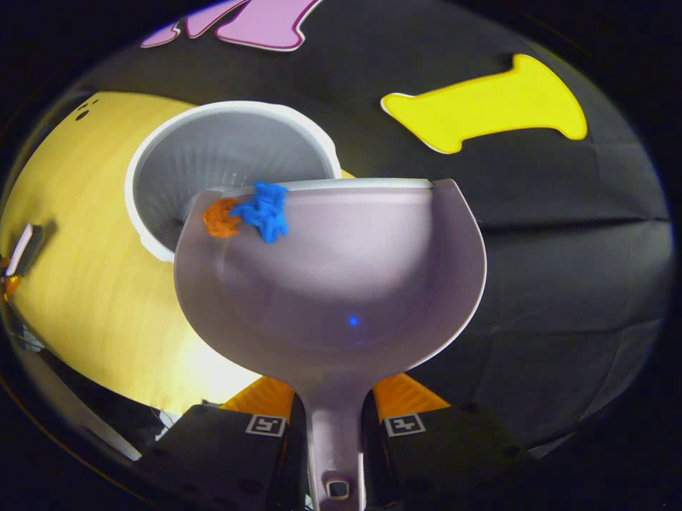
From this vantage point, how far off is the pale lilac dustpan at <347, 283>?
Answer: 6.4 in.
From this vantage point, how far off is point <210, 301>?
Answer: 5.4 in.
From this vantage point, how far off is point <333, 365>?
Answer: 4.7 in.
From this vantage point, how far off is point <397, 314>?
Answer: 5.9 in.
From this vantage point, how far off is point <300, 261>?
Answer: 6.5 in.
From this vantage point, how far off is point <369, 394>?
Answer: 3.6 in.
